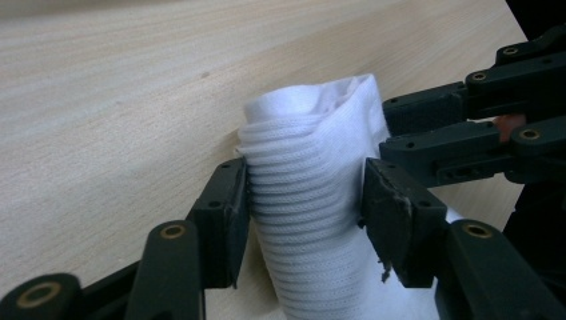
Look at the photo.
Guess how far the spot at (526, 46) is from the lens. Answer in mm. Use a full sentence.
Looking through the camera, the spot at (526, 46) is about 128 mm away.
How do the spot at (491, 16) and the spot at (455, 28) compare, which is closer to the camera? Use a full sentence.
Comparing how far the spot at (491, 16) and the spot at (455, 28) are from the camera, the nearer is the spot at (455, 28).
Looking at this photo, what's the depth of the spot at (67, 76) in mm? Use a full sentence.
The image puts the spot at (67, 76) at a depth of 104 mm.
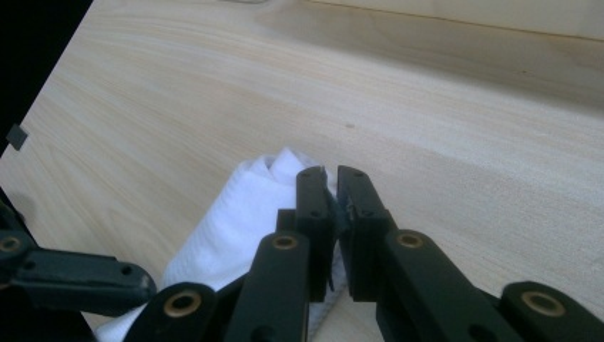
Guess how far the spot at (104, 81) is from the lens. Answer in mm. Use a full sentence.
Looking through the camera, the spot at (104, 81) is about 297 mm away.
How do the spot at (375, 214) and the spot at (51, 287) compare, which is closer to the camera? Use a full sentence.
Comparing how far the spot at (375, 214) and the spot at (51, 287) are from the camera, the nearer is the spot at (375, 214).
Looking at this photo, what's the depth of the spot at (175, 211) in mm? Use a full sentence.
The image puts the spot at (175, 211) at a depth of 204 mm.
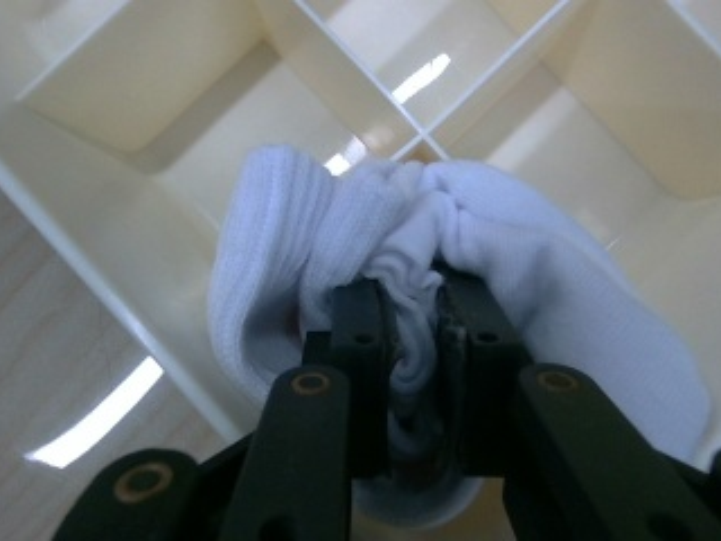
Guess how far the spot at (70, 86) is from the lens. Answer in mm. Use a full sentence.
Looking through the camera, the spot at (70, 86) is about 116 mm away.
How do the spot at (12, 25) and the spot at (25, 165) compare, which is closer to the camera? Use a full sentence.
Comparing how far the spot at (12, 25) and the spot at (25, 165) are from the camera, the nearer is the spot at (25, 165).
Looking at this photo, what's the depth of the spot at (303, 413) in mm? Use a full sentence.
The image puts the spot at (303, 413) at a depth of 64 mm.
